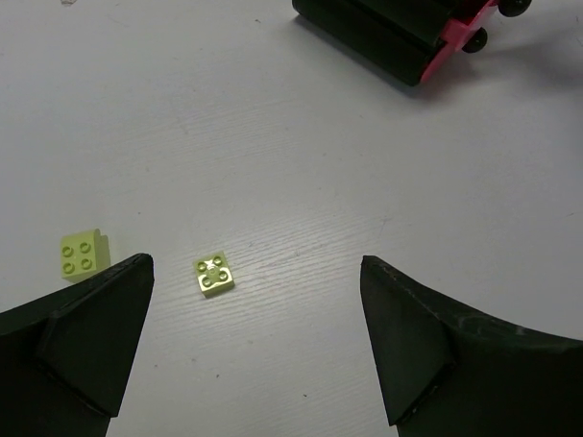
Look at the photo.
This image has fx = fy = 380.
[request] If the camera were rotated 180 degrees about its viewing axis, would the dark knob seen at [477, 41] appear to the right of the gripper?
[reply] no
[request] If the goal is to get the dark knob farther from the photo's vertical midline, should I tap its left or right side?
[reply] left
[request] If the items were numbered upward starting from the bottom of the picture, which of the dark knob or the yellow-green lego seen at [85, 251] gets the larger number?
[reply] the dark knob
